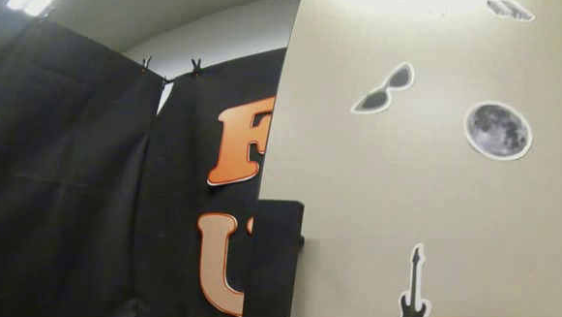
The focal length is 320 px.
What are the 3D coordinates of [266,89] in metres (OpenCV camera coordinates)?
(-0.053, -0.275, 1.058)

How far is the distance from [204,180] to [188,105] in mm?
376

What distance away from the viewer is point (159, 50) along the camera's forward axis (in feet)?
7.393

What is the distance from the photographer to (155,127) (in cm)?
112.2

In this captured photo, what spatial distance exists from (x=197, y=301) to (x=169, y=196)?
395 millimetres

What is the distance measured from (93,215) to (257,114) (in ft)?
2.344

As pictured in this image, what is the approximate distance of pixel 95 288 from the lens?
91.3 cm

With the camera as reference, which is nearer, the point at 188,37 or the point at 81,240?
the point at 81,240

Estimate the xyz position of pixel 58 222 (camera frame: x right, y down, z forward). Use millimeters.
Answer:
(-782, 183, 858)

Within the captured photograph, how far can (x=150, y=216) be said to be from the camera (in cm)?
96.7

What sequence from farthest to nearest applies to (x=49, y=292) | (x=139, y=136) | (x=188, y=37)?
(x=188, y=37) > (x=139, y=136) > (x=49, y=292)

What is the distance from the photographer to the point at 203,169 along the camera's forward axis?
980 mm

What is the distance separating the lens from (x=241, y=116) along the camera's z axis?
3.317 feet

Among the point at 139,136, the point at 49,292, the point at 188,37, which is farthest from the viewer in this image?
the point at 188,37

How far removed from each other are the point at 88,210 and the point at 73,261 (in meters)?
0.218

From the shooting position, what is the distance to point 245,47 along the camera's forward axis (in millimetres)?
1962

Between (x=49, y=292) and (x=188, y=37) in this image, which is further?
(x=188, y=37)

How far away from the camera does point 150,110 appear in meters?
1.181

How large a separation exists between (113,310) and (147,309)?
0.575ft

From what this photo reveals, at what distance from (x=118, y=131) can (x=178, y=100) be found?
0.860 feet

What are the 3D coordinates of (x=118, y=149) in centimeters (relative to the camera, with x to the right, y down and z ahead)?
(-60.4, -7.3, 105.3)

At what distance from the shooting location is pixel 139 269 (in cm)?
92.1
